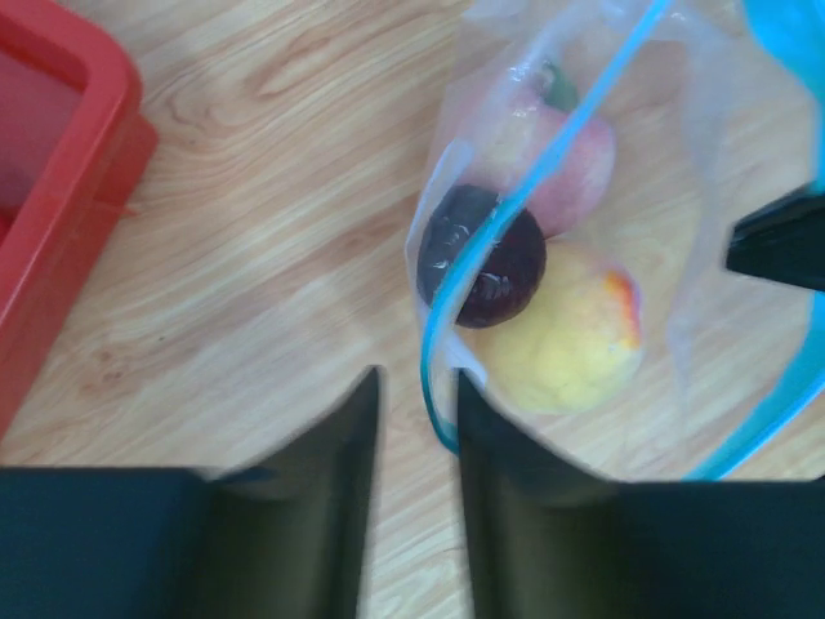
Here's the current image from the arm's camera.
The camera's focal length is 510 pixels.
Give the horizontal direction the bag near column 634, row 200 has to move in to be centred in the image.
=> left
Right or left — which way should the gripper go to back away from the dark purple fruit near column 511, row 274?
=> left
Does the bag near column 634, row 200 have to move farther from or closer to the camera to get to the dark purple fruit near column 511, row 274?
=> closer
